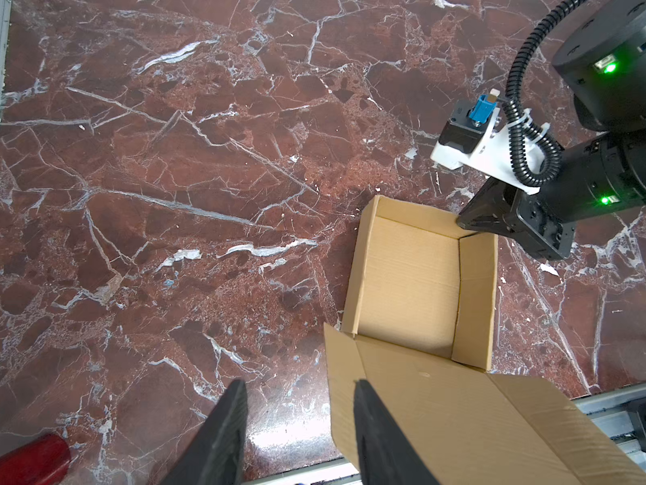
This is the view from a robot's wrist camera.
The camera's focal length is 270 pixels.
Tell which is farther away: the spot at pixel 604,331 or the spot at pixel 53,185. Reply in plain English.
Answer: That would be the spot at pixel 604,331.
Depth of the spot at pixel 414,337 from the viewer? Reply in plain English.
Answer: 0.351 m from the camera.
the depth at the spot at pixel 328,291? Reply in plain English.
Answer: 0.344 m.
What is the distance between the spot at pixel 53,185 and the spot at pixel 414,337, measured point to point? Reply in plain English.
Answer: Close to 0.482 m.
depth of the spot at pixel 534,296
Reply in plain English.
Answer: Around 0.396 m.
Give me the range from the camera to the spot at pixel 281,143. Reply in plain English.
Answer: 0.378 m or so.
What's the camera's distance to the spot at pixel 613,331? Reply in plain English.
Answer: 0.405 m.
